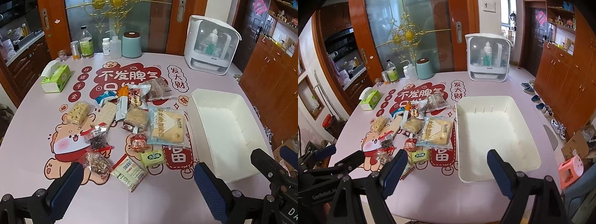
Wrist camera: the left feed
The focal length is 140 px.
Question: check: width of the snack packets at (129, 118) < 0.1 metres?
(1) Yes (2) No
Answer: 1

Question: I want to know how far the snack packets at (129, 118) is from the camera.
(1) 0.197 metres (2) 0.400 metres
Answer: 2

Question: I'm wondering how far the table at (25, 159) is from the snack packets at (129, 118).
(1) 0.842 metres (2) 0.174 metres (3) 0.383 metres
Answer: 3

